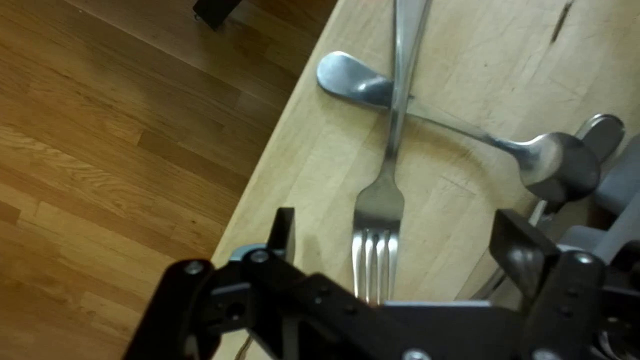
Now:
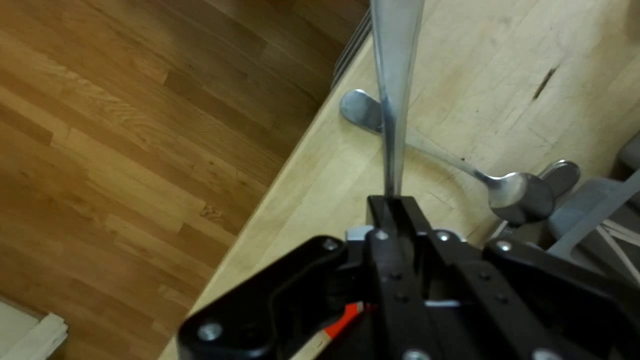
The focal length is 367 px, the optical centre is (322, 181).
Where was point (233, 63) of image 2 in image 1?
[208, 116]
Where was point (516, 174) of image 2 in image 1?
[547, 135]
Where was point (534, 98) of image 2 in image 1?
[551, 41]
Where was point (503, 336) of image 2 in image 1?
on the gripper
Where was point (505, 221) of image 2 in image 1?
[542, 201]
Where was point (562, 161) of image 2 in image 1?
[598, 115]
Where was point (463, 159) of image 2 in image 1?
[478, 127]
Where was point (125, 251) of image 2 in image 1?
[104, 332]
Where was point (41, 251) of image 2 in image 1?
[8, 344]
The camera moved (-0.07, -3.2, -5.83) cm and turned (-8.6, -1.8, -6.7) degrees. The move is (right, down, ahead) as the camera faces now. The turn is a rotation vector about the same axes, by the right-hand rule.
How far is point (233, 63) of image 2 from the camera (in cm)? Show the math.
Same point in image 1: (208, 116)
Lens distortion: small
With the camera's turn undone = (208, 116) rotated by (8.6, 1.8, 6.7) degrees = (228, 45)
Parallax in y = 45 − 63 = -18 px
Pixels from centre = 45 − 181 = -136 px
Depth = (focal length × move down − pixels from centre × move ahead) / parallax = (367 × (-3.2) − (-136) × (-5.83)) / (-18) = (-1174.4 − 792.88) / (-18) = -1967.28 / (-18) = 109.3 cm
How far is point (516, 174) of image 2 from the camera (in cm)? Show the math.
Same point in image 1: (547, 135)
Lens distortion: small
With the camera's turn undone = (547, 135) rotated by (8.6, 1.8, 6.7) degrees = (577, 105)
Parallax in y = 105 − 174 = -69 px
Pixels from centre = 105 − 181 = -76 px
Depth = (focal length × move down − pixels from centre × move ahead) / parallax = (367 × (-3.2) − (-76) × (-5.83)) / (-69) = (-1174.4 − 443.08) / (-69) = -1617.48 / (-69) = 23.4 cm
